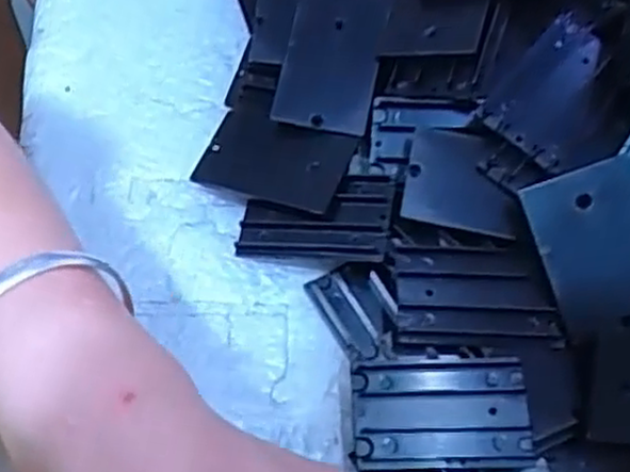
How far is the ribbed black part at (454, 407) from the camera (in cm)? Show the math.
Opposite edges: (350, 416), (529, 410)
Actual size ≈ 5.8 cm
Size in pixels = sqrt((529 - 350)^2 + (416 - 410)^2) = 179 px
Focal length ≈ 800 px
Depth = focal length * actual size / size in pixels = 800 * 5.8 / 179 = 25.9 cm
